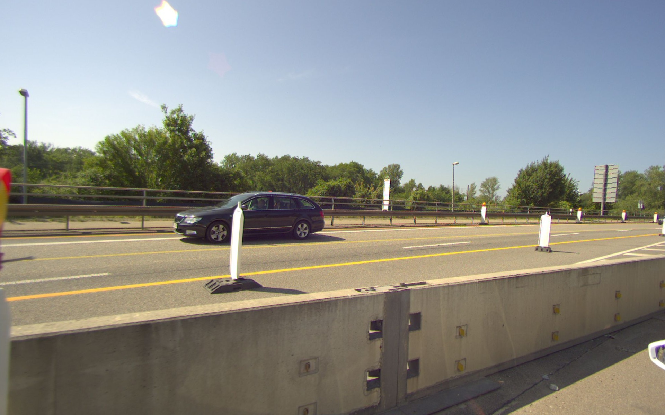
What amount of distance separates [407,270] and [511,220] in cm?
2293

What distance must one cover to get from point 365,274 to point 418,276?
106 cm

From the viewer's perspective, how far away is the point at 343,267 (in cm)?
733

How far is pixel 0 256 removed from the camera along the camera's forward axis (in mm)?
6834

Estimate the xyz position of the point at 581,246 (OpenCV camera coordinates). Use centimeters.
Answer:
(935, 134, 1297)

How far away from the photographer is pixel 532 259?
9.42 m

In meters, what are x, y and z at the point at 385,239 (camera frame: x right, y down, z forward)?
(1.81, 1.01, 12.27)

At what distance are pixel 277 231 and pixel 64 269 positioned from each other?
218 inches

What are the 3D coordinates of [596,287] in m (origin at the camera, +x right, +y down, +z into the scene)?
(3.16, 0.91, 4.13)

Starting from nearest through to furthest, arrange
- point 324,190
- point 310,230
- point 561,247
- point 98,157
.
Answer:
point 310,230, point 561,247, point 98,157, point 324,190

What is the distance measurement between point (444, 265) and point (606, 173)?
181ft

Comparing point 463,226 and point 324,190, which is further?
point 324,190

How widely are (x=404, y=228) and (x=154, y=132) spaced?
40.6ft

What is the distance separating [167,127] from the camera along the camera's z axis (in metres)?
17.0

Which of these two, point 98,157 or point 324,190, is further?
point 324,190

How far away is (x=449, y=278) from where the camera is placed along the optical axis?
6.80m

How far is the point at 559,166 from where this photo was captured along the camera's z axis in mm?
39444

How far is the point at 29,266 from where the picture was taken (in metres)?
6.17

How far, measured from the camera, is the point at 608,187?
4867 centimetres

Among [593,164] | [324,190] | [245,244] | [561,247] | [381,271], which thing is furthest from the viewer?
[593,164]

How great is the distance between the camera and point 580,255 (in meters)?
10.7

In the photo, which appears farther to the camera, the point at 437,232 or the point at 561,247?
the point at 437,232

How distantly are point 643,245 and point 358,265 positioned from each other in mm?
14041
